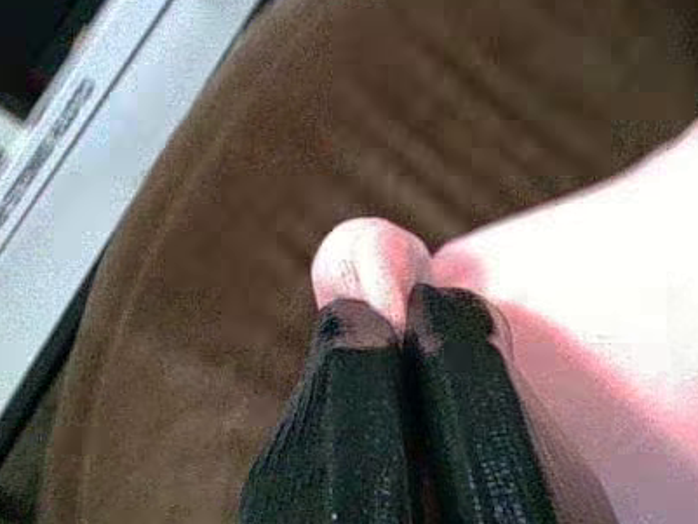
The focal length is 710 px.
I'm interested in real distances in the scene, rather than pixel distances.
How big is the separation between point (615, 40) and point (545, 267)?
0.407 meters

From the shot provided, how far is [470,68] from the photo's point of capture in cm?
49.4

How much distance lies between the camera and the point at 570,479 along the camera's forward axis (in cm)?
6.5

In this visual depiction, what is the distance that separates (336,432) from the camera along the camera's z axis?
66mm

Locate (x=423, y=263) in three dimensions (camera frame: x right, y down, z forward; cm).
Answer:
(1.1, 0.0, 10.3)

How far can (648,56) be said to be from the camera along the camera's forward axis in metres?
0.468

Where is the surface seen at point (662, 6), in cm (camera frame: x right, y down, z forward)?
(19.9, -16.3, 45.2)

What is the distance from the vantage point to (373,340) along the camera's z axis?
84mm

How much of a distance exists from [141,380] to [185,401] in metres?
0.038

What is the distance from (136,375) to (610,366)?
47.4 centimetres

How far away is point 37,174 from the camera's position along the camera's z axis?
3.039 feet

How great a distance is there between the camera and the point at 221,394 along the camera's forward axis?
0.521m

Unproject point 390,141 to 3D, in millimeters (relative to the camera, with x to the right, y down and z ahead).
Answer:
(29, -86, 512)

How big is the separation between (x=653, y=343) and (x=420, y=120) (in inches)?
16.40

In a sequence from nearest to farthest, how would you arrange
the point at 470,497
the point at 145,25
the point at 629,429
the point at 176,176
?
the point at 470,497 → the point at 629,429 → the point at 176,176 → the point at 145,25

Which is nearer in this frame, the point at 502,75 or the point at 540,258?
the point at 540,258

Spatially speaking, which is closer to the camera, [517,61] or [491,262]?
[491,262]

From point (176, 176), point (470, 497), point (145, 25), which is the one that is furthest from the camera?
point (145, 25)

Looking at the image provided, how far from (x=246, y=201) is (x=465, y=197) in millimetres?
163

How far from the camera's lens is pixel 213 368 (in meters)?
0.526

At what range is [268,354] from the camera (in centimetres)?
52.8

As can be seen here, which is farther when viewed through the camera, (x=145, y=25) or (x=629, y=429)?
(x=145, y=25)

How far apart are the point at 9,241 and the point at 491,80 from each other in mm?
699
